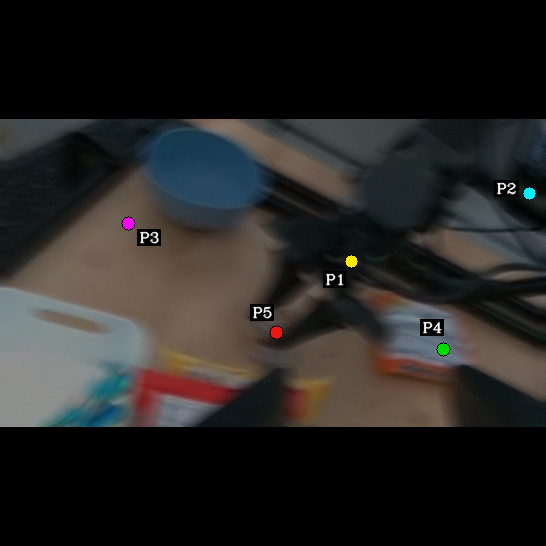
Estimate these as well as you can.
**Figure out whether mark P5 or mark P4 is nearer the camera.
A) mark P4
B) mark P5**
B)

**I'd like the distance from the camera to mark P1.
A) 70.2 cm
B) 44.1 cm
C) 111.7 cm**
B)

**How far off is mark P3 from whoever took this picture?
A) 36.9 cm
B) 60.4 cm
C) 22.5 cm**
B)

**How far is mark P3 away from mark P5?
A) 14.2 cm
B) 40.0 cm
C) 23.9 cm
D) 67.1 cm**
C)

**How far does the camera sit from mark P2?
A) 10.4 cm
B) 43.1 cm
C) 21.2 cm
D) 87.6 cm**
D)

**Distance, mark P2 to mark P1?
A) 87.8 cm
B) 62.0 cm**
B)

